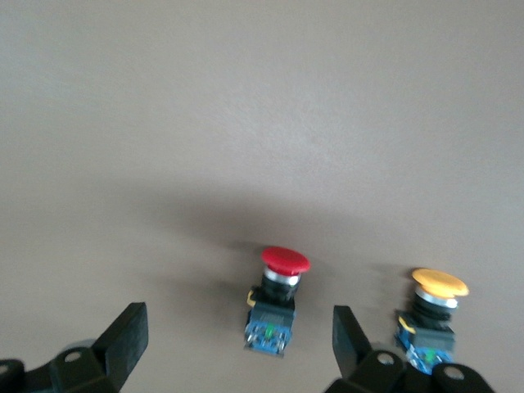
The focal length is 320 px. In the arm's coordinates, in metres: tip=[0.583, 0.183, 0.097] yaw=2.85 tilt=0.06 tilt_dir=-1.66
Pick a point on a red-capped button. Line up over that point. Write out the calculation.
Red-capped button: at (284, 261)
Where the gripper would land: (251, 261)
Gap right in the picture: about 0.027 m
Gap up in the picture: about 0.005 m
Picture right, in the arm's axes = (cos(yaw), sin(yaw)) = (cos(2.85), sin(2.85)) = (-0.958, 0.287)
Picture up, in the arm's axes = (-sin(yaw), cos(yaw)) = (-0.287, -0.958)
Move = gap right * picture right + gap up * picture up = 0.027 * (-0.958, 0.287) + 0.005 * (-0.287, -0.958) = (-0.027, 0.003) m
Target = tip + move = (0.583, 0.183) + (-0.027, 0.003) = (0.556, 0.186) m
Distance to move = sqrt((-0.027)^2 + 0.003^2) = 0.027 m
Lined up before moving (within 0.02 m)? 0.027 >= 0.02, so no
